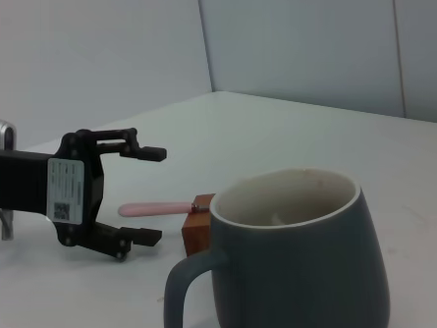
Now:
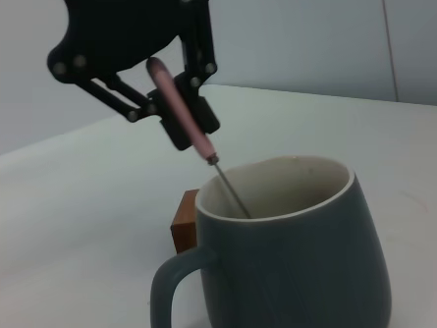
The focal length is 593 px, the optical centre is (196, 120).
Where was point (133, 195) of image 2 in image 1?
[145, 197]
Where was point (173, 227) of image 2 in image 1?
[184, 229]
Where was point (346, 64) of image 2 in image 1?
[356, 78]
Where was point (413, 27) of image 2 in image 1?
[424, 45]
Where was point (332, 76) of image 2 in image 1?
[342, 89]
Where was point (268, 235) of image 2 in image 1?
[278, 241]
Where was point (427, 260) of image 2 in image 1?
[426, 272]
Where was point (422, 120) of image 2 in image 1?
[428, 137]
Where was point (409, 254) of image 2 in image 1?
[409, 266]
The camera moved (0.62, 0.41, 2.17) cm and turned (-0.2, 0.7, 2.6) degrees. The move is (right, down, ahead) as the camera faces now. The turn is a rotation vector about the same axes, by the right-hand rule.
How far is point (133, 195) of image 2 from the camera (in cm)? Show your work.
Match in image 1: (145, 197)
Lens distortion: small
Corrected for the turn = (145, 197) rotated by (0.2, -0.7, -2.6) degrees = (141, 197)
Shift in x = 141 - 133 = 8 px, too small to triangulate
Estimated depth ~ 57.2 cm
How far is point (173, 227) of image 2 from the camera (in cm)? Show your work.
Match in image 1: (184, 229)
Lens distortion: small
Corrected for the turn = (184, 229) rotated by (0.2, -0.7, -2.6) degrees = (182, 227)
Shift in x = 182 - 173 = 9 px, too small to triangulate
Estimated depth ~ 41.1 cm
